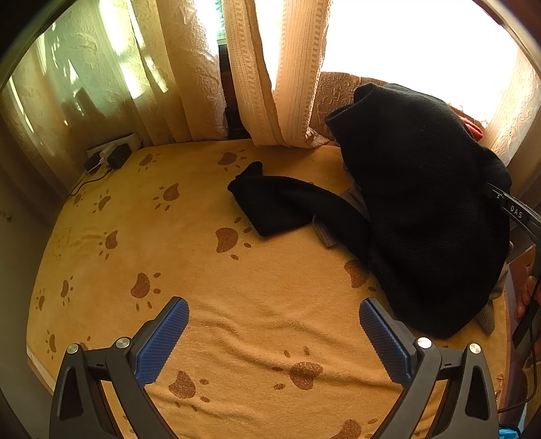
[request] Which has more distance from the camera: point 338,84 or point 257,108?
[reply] Point 338,84
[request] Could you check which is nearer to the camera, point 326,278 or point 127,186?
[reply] Point 326,278
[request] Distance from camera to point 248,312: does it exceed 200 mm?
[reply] Yes
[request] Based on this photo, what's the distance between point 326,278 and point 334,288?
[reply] 17 mm
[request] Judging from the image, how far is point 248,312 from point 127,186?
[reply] 384 mm
